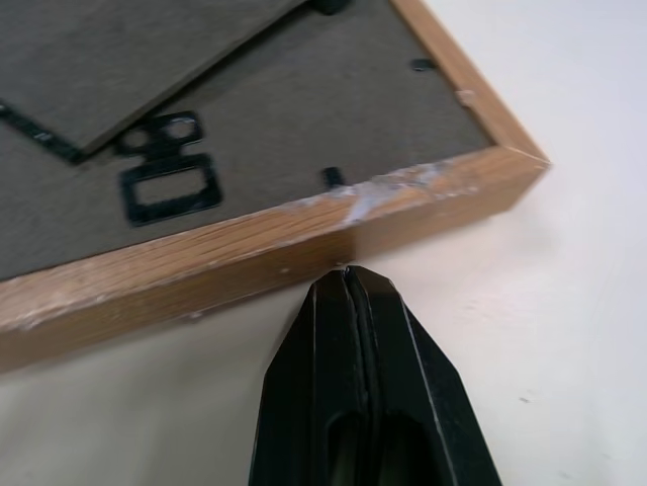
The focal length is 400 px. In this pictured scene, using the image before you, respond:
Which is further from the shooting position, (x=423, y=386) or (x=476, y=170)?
(x=476, y=170)

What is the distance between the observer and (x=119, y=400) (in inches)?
3.56

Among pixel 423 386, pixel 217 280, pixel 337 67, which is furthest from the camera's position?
pixel 337 67

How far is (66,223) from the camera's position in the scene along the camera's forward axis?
0.275 feet

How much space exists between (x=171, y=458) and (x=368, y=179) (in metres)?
0.076

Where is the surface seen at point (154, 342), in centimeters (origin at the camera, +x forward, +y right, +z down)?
(9.8, -4.1, 2.5)

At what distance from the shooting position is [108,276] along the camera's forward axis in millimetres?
77

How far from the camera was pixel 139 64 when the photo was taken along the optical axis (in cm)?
10.4

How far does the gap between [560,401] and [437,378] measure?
56mm

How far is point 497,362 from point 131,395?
0.291 feet

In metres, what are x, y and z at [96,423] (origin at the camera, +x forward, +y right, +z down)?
(0.088, -0.049, 0.040)

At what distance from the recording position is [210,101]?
0.105m

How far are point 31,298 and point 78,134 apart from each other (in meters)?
0.042

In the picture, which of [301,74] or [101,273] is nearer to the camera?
[101,273]

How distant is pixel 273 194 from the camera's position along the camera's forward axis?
3.59 inches

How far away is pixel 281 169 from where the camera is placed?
0.096 m

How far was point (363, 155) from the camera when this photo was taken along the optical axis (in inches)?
3.93

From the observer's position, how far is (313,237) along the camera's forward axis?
8.5 centimetres

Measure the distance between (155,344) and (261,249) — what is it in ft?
0.132

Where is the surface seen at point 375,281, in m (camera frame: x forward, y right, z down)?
(0.081, 0.012, 0.008)

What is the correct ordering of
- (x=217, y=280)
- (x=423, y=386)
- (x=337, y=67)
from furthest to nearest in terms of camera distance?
(x=337, y=67)
(x=217, y=280)
(x=423, y=386)

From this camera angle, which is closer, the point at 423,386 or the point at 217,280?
the point at 423,386
